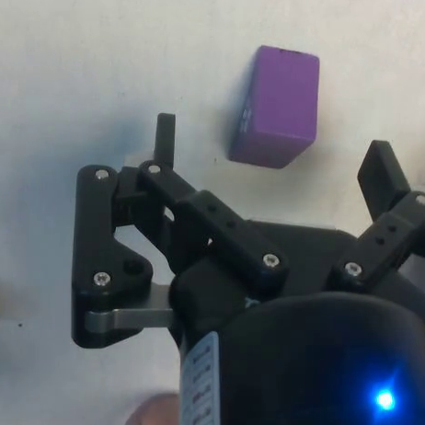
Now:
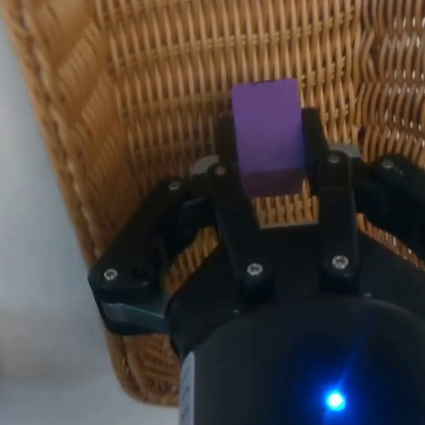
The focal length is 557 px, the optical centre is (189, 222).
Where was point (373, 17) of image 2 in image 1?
out of view
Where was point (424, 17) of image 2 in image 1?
out of view
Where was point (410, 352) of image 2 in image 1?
on the gripper
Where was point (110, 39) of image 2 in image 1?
out of view
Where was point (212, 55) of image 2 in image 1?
out of view
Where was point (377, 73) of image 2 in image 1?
out of view
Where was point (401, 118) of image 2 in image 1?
out of view
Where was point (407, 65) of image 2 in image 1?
out of view
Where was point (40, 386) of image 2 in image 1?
out of view
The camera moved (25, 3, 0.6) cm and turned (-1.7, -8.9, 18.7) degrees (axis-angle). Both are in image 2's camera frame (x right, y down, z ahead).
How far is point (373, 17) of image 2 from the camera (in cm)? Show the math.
Same point in image 1: out of view, so can't triangulate
Estimated depth ~ 27.5 cm
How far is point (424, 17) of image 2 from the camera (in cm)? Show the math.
Same point in image 1: out of view, so can't triangulate
Estimated depth ~ 25.1 cm
